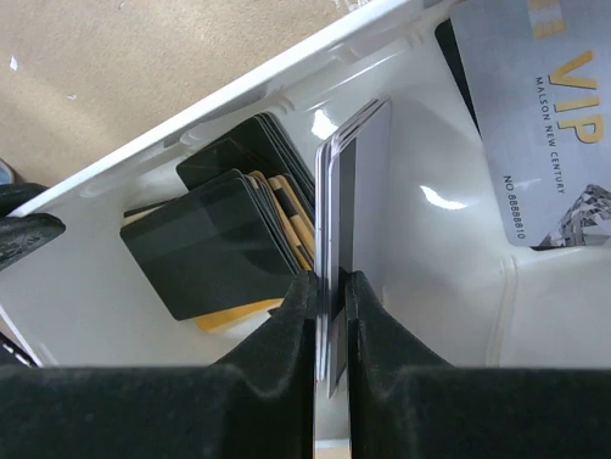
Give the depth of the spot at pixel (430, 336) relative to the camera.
About 7.5 inches

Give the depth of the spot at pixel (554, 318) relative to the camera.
About 6.5 inches

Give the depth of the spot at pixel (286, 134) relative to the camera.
About 7.7 inches

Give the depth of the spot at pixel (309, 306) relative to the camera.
About 4.4 inches

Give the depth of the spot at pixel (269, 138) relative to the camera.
About 7.5 inches

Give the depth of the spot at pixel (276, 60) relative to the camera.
About 3.9 inches

